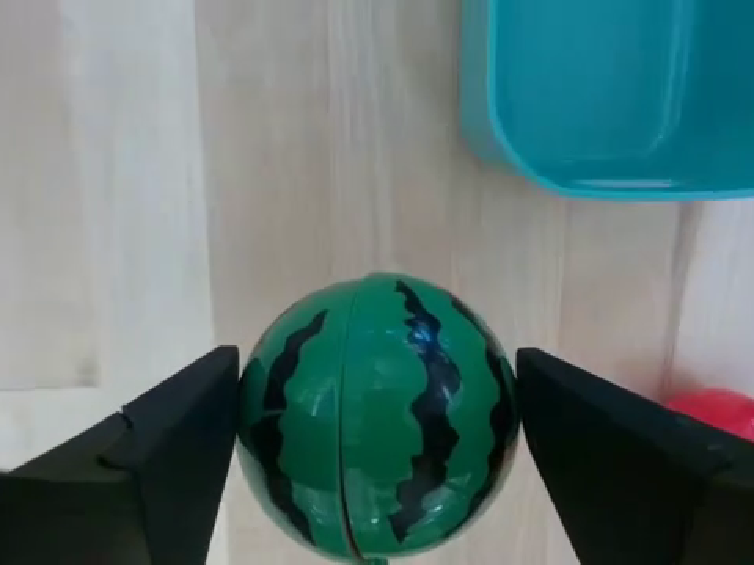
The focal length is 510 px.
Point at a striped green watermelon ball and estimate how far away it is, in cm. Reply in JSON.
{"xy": [377, 415], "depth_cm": 8.5}
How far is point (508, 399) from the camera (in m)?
0.096
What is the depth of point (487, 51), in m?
0.162
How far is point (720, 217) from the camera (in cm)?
20.6
